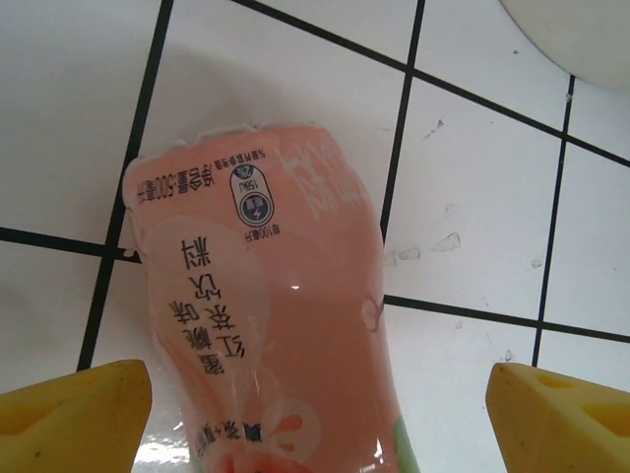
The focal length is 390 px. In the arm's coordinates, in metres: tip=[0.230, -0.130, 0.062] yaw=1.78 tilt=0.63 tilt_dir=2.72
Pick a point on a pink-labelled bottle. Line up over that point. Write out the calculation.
Pink-labelled bottle: pixel (267, 326)
Going straight down, the gripper lands at: (318, 380)
Gap right in the picture: about -0.015 m
Gap up in the picture: about 0.015 m
Picture right, in the arm's axes = (cos(yaw), sin(yaw)) = (cos(1.78), sin(1.78)) = (-0.208, 0.978)
Picture up, in the arm's axes = (-sin(yaw), cos(yaw)) = (-0.978, -0.208)
Move = gap right * picture right + gap up * picture up = -0.015 * (-0.208, 0.978) + 0.015 * (-0.978, -0.208) = (-0.012, -0.018) m
Goal = tip + move = (0.230, -0.130) + (-0.012, -0.018) = (0.218, -0.148) m
Length of the move = sqrt((-0.012)^2 + (-0.018)^2) = 0.022 m
Lined up already (within 0.02 m)? 0.022 >= 0.02, so no
